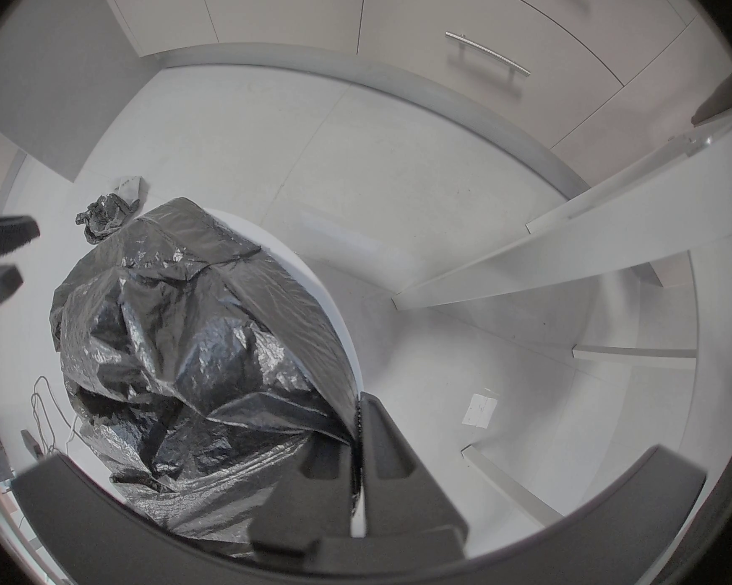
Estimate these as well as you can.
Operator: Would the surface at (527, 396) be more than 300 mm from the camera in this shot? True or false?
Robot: True
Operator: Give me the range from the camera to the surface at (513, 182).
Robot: Approximately 423 mm
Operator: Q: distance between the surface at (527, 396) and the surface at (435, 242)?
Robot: Approximately 367 mm
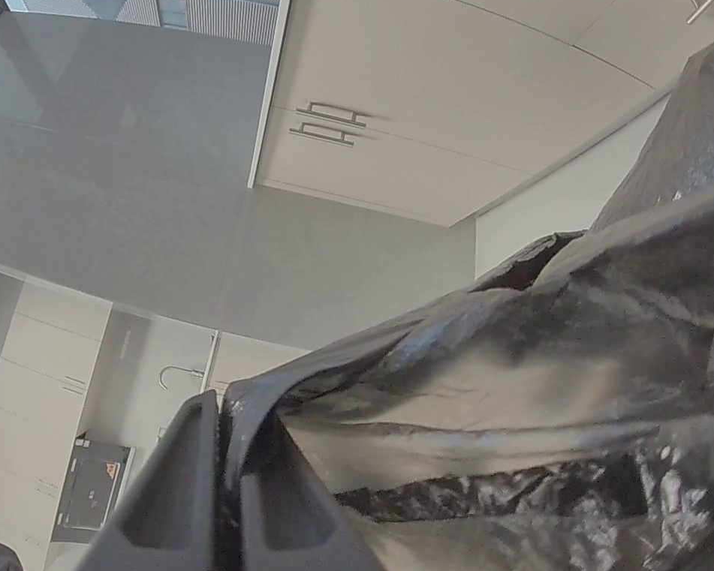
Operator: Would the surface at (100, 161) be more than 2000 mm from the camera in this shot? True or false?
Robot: False
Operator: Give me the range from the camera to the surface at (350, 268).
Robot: Approximately 1175 mm
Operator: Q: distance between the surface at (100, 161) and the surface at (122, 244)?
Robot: Approximately 277 mm
